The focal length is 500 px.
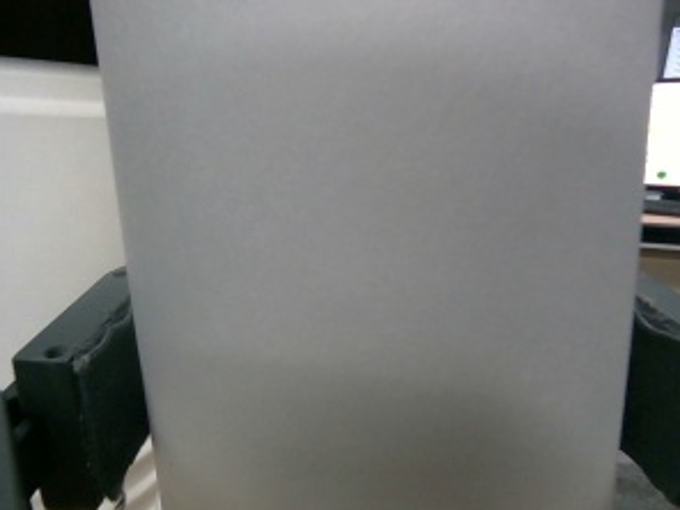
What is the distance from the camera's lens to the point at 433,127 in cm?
4.7

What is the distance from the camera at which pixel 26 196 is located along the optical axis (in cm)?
14.7

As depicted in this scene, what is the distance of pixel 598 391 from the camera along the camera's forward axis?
0.06 meters

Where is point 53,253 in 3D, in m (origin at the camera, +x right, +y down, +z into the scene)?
(-0.089, 0.000, 0.152)

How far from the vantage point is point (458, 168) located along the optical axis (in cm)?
4.8

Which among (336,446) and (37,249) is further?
(37,249)

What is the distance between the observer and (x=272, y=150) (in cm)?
4.9

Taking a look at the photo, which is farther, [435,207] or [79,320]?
[79,320]

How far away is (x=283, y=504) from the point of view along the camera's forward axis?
60 millimetres

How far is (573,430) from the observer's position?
0.06 metres

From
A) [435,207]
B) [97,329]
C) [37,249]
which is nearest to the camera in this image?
[435,207]

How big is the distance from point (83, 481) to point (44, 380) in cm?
1.6

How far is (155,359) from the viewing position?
0.210 feet

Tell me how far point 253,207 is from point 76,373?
0.116ft

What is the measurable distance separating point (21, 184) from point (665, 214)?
5.487ft

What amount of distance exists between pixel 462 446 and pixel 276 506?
2.4cm

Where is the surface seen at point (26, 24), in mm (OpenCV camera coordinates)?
(-780, -575, 1214)

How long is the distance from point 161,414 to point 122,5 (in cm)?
5.0

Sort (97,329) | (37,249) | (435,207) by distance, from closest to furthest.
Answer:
(435,207), (97,329), (37,249)

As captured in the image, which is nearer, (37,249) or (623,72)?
(623,72)

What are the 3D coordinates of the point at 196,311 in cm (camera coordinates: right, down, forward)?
(-1.6, 0.6, 5.6)

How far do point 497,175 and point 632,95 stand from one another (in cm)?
1.7

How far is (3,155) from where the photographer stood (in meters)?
0.14
